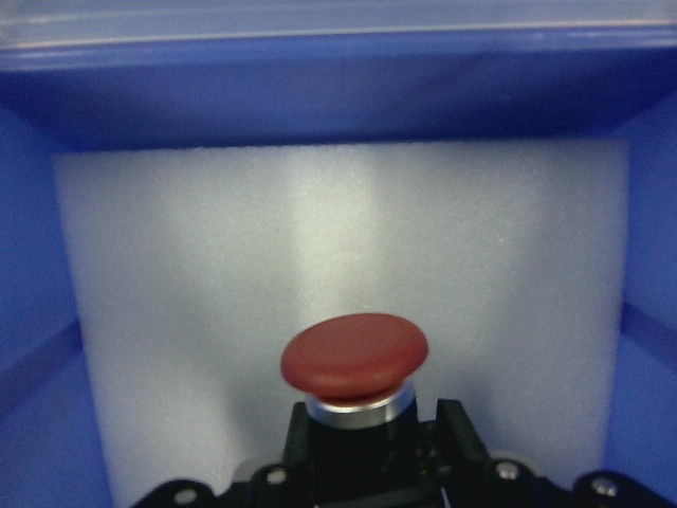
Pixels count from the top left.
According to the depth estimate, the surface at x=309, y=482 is 11.8 cm from the camera.
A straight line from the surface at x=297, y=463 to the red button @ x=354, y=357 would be 3.0 cm long.
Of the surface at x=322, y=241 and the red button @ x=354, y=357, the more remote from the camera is the surface at x=322, y=241.
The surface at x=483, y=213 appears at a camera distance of 15.1 cm.
